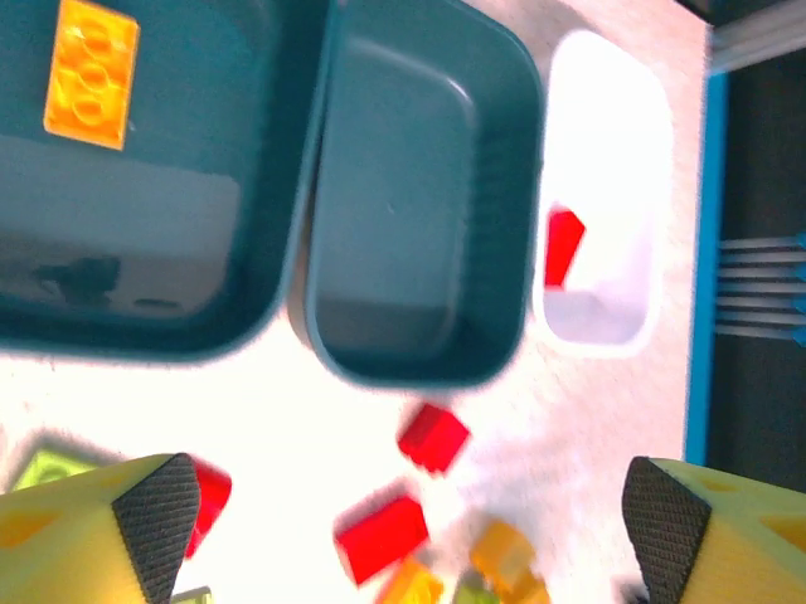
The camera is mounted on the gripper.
Question: If the orange brick @ (x=96, y=38) were pushed sideways toward the image's nearest edge, would it go right or left?
Answer: left

Question: Would nudging the orange brick @ (x=96, y=38) a little to the right in the camera's view make the gap between the orange brick @ (x=96, y=38) and the gripper smaller or larger?
Answer: smaller

